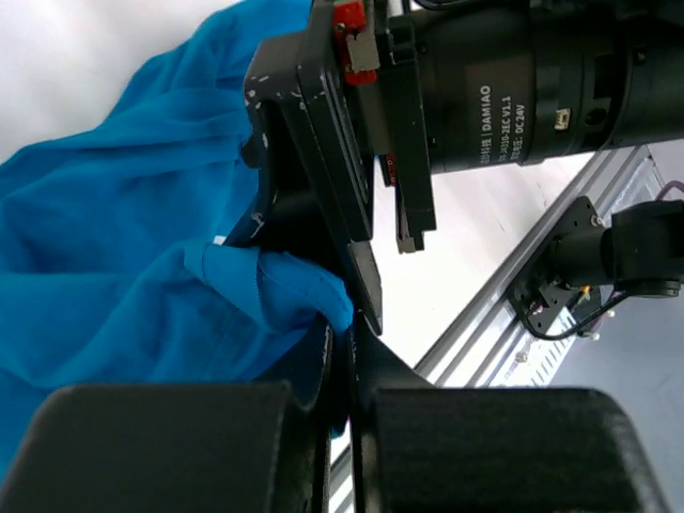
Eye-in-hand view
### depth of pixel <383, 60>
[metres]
Around 0.109 metres.

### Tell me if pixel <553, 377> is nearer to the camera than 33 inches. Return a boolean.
true

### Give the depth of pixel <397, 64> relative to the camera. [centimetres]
Depth: 11.0 centimetres.

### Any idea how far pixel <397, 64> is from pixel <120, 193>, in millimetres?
Around 202 millimetres, point to point.

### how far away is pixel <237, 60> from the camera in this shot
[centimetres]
The depth is 29.1 centimetres.

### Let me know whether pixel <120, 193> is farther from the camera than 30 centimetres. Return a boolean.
false

